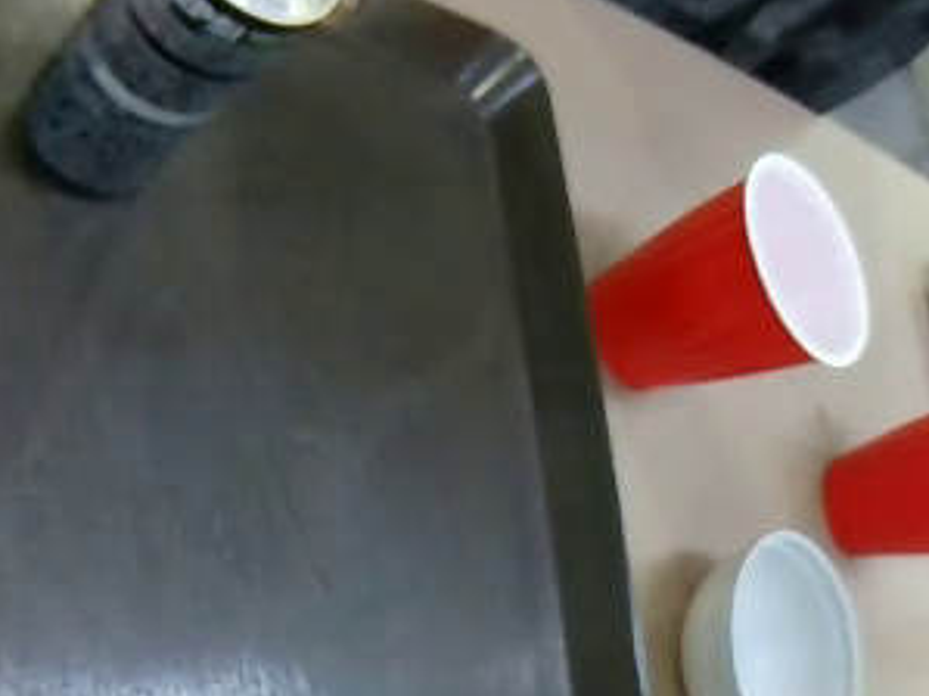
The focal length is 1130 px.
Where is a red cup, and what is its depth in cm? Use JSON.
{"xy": [750, 284], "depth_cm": 43.8}
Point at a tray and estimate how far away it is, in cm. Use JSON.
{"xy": [287, 688], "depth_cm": 38.3}
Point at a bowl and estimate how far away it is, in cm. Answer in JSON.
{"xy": [768, 626], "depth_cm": 52.6}
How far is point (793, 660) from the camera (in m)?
0.53
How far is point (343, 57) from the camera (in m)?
0.46
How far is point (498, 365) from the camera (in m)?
0.47
